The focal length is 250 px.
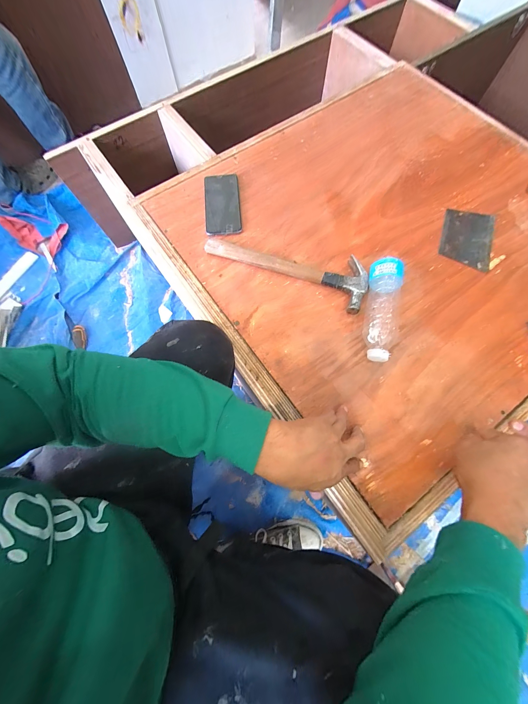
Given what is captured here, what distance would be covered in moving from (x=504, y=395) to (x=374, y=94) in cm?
75.9

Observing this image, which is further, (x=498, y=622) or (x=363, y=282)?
(x=363, y=282)

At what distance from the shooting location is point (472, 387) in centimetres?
41.8

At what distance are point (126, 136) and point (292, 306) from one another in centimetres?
68.4

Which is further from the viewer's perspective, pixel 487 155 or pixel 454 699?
pixel 487 155

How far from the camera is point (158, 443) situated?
0.281m

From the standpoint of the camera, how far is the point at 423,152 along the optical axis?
574 mm

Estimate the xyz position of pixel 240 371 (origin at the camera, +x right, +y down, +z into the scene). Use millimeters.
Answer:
(-41, 34, 436)

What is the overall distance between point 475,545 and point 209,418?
0.909 feet

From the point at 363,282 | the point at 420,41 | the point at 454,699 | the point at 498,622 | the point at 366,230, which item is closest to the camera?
the point at 454,699

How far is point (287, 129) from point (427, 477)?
78.1 centimetres

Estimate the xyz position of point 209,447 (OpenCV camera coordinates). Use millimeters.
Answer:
(-55, 97, 255)

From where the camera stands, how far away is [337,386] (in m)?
0.423

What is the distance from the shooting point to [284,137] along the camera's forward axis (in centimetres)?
59.8

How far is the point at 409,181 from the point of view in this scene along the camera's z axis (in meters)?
0.554

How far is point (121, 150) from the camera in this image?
2.191ft

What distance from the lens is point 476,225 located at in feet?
1.706

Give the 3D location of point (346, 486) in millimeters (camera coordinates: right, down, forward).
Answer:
(124, 201, 381)

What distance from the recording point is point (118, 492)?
356mm

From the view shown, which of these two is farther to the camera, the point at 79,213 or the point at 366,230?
the point at 79,213

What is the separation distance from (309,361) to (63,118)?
118.9 cm

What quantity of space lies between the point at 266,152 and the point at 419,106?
1.334 ft

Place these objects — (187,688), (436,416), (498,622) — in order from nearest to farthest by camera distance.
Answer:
(498,622)
(187,688)
(436,416)
